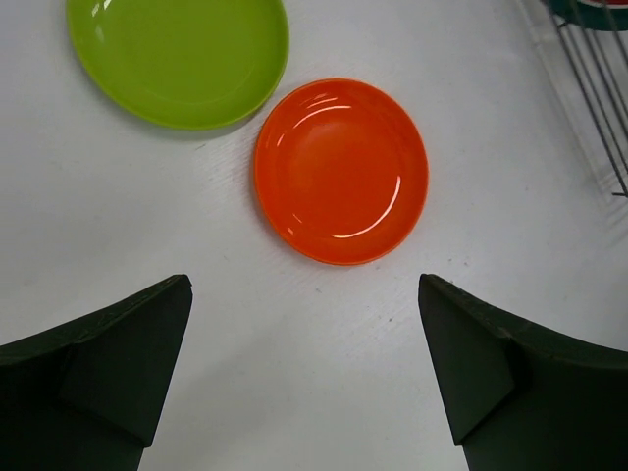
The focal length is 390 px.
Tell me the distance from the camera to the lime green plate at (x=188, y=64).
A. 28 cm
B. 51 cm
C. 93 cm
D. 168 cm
A
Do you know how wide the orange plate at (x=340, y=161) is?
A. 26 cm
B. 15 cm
B
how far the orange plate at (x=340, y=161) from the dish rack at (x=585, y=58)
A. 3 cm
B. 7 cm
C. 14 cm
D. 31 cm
D
